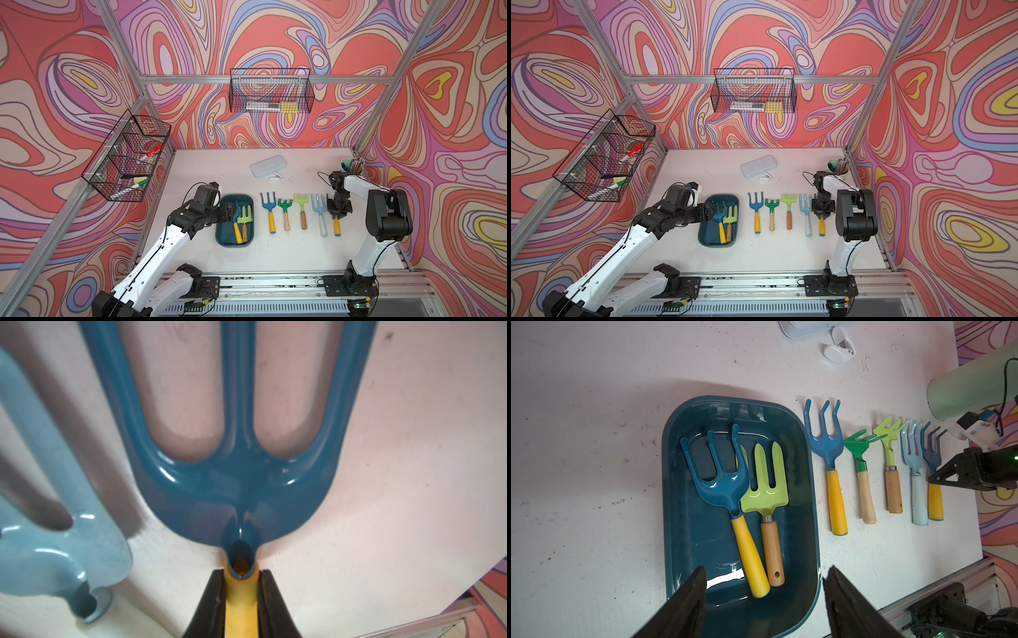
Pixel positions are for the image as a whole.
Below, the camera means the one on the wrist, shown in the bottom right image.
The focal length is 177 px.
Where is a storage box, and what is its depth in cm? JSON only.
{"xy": [700, 540], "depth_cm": 22.5}
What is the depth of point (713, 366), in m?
0.251
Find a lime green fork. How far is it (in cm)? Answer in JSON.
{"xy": [767, 490], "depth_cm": 25.4}
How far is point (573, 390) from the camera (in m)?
0.191
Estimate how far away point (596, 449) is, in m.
0.195
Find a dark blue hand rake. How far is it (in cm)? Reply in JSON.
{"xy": [719, 485], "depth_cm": 22.7}
